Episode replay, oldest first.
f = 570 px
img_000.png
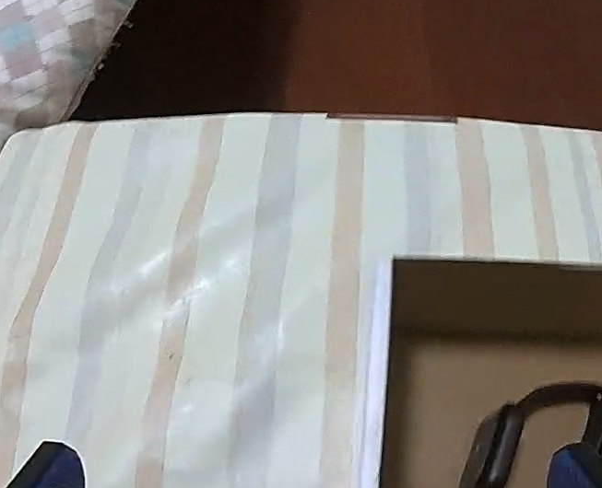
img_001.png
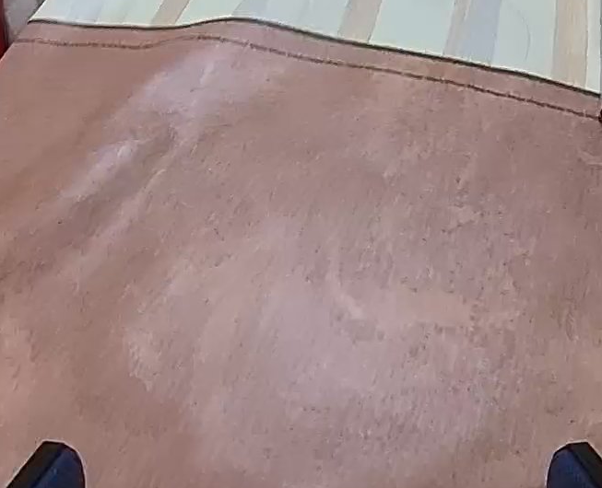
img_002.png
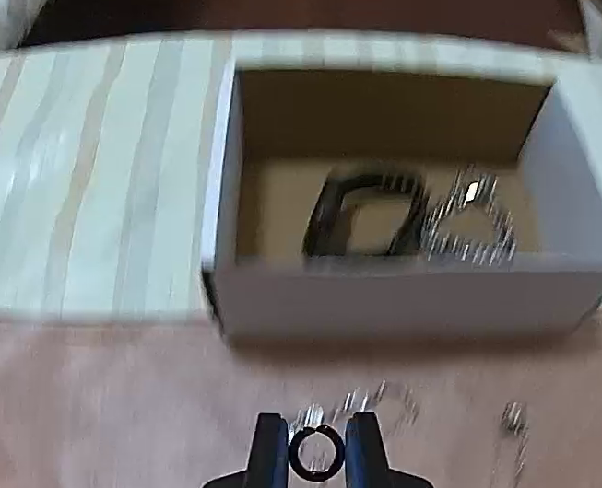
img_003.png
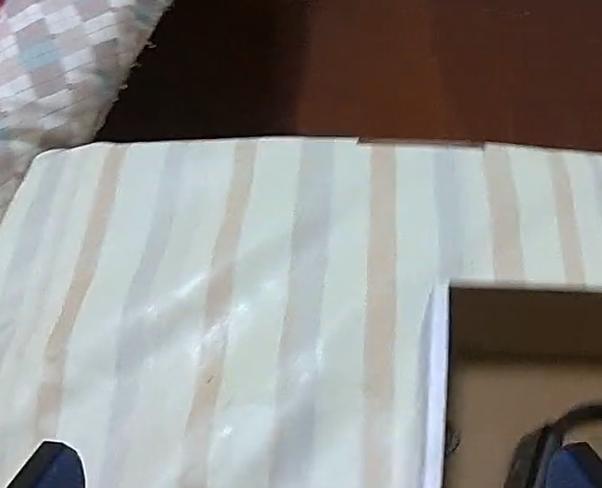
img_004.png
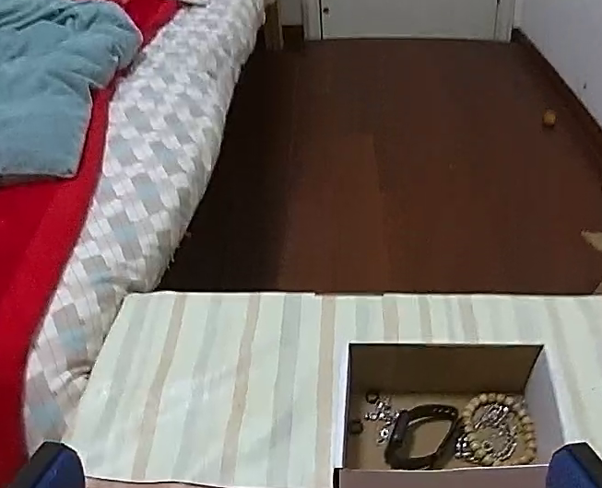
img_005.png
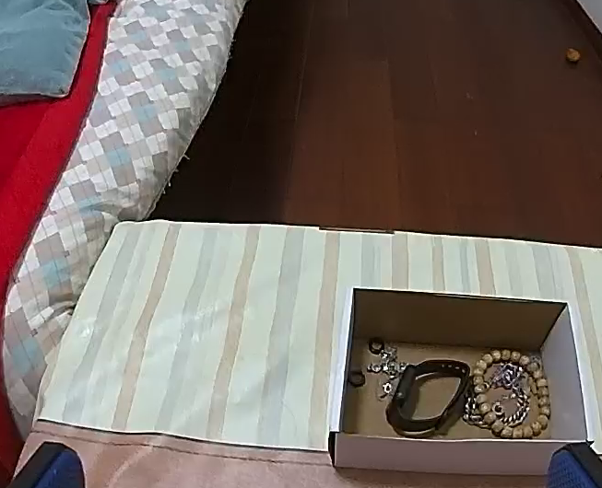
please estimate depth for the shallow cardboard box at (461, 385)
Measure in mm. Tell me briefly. 419mm.
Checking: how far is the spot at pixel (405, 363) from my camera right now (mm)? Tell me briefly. Maybe 449mm.
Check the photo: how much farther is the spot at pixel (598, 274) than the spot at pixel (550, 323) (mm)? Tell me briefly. Approximately 78mm.
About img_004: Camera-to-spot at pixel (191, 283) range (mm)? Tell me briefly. Somewhere near 1270mm.
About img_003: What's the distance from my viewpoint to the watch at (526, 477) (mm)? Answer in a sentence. That's 190mm.
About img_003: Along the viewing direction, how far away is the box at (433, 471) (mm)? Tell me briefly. About 160mm from the camera.
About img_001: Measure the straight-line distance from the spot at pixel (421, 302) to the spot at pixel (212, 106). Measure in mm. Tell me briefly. 100mm or so.
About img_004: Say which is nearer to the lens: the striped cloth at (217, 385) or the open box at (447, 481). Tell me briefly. Looks like the open box.
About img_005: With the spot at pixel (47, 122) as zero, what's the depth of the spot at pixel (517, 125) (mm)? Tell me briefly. by 770mm
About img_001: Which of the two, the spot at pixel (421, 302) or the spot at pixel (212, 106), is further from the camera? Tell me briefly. the spot at pixel (212, 106)
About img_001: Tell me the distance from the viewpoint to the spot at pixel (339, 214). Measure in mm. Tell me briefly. Looks like 172mm.
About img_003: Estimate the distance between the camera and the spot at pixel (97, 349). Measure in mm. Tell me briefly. 269mm or so.
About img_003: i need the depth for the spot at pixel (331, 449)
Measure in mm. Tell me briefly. Roughly 234mm from the viewpoint.
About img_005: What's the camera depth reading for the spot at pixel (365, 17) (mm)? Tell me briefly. Roughly 1823mm from the viewpoint.
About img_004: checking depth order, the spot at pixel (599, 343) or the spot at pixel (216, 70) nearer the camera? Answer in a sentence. The spot at pixel (599, 343) is closest.
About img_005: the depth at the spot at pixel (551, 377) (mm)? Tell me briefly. Estimated at 415mm.
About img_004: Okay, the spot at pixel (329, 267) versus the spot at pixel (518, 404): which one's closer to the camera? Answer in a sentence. The spot at pixel (518, 404) is closest.
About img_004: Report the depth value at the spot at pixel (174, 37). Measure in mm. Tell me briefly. Approximately 1180mm.
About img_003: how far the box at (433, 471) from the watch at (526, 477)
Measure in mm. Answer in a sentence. The distance is about 57mm.
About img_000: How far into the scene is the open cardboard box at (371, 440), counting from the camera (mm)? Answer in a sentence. The camera is 160mm from the open cardboard box at (371, 440).
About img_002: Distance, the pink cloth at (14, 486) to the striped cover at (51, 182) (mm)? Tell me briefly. roughly 178mm
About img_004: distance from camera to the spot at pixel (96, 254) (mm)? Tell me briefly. About 641mm.
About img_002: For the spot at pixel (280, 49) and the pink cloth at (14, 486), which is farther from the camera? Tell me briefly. The spot at pixel (280, 49), by depth.
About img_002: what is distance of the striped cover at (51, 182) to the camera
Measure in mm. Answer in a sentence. It's roughly 317mm from the lens.
